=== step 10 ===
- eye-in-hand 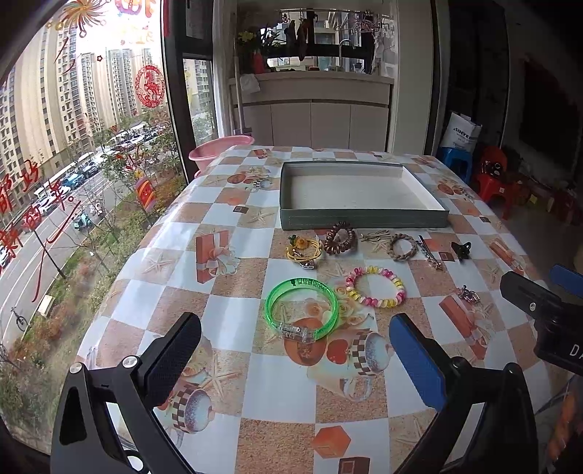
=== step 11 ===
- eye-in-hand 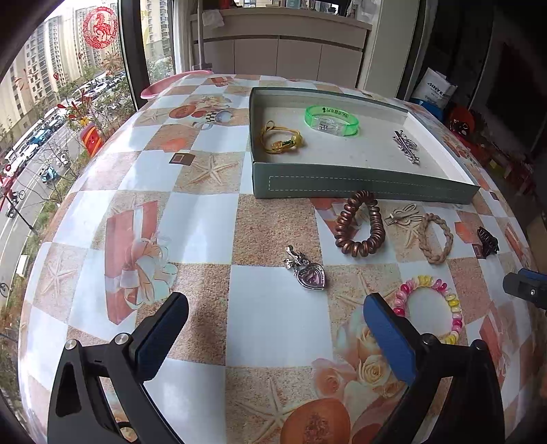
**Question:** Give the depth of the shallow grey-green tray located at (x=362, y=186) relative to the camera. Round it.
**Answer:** 17 cm.

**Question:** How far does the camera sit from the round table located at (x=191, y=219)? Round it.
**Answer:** 16 cm.

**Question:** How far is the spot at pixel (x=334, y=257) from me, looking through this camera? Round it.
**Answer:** 15 cm.

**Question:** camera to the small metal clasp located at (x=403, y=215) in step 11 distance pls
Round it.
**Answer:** 17 cm.

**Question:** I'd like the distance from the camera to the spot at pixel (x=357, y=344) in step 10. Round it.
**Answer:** 20 cm.

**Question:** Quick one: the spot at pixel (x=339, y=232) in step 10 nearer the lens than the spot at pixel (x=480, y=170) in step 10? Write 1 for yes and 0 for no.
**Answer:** 1

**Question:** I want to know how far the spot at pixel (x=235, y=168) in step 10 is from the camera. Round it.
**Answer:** 53 cm.

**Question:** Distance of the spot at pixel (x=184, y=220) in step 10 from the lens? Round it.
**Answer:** 36 cm.

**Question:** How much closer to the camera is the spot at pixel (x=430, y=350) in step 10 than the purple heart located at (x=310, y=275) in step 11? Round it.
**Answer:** 6 cm.

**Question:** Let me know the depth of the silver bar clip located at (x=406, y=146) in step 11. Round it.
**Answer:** 24 cm.

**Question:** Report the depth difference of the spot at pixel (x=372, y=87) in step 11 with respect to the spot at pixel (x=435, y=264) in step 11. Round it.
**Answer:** 93 cm.

